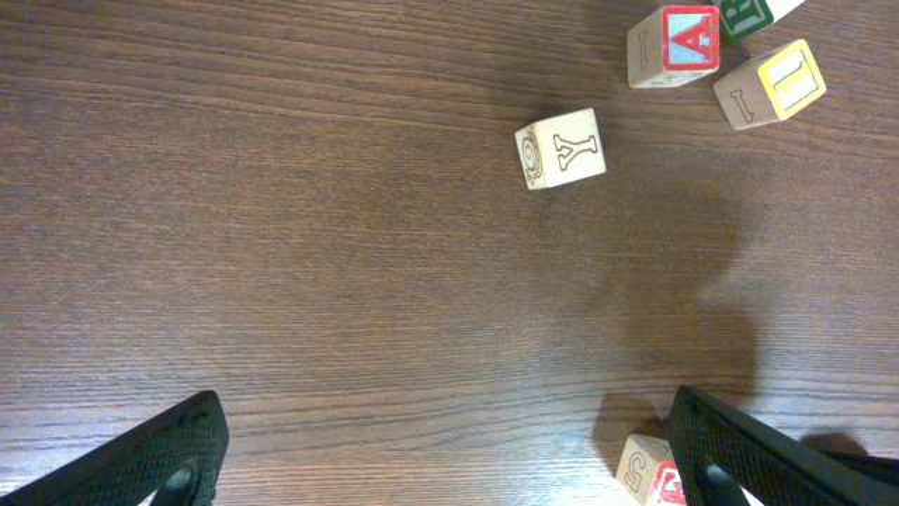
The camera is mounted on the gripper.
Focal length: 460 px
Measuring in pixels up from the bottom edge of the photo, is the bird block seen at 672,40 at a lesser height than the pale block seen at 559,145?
No.
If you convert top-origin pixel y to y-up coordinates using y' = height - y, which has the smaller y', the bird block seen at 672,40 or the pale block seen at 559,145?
The pale block.
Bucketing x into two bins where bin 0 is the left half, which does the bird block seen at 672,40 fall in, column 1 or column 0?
Column 1.
